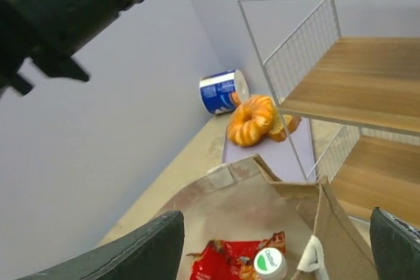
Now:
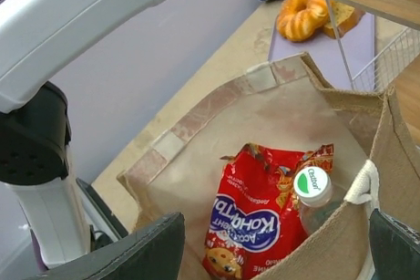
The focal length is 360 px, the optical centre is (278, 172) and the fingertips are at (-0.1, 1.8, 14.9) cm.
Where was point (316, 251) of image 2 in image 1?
out of view
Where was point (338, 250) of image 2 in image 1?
out of view
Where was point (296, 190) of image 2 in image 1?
[256, 269]
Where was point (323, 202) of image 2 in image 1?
[280, 277]
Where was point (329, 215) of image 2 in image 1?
out of view
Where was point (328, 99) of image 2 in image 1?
[278, 190]
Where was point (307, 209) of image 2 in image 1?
out of view
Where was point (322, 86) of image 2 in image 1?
[272, 180]
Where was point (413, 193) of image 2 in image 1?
[357, 263]
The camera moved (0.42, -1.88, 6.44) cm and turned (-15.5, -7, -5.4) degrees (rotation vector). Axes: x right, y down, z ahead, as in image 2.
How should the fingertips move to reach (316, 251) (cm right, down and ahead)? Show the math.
Same point in image 1: out of view, so can't triangulate
Estimated depth ≈ 27.1 cm
Right of the camera = (x - centre x) * depth / focal length = (316 - 278) * 27.1 / 360 = 2.9 cm
Down from the camera = (y - centre y) * depth / focal length = (251 - 172) * 27.1 / 360 = 5.9 cm
From the fingertips = (right, down, depth) - fingertips = (2.9, 5.9, 27.1) - (-0.1, 1.8, 14.9) = (3.0, 4.1, 12.2) cm
If I closed now, would that point be between the fingertips? no
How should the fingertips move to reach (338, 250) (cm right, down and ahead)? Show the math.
Same point in image 1: out of view, so can't triangulate
Estimated depth ≈ 29.0 cm
Right of the camera = (x - centre x) * depth / focal length = (338 - 278) * 29.0 / 360 = 4.8 cm
Down from the camera = (y - centre y) * depth / focal length = (250 - 172) * 29.0 / 360 = 6.3 cm
From the fingertips = (right, down, depth) - fingertips = (4.8, 6.3, 29.0) - (-0.1, 1.8, 14.9) = (4.9, 4.5, 14.1) cm
If I closed now, would that point be between the fingertips? no
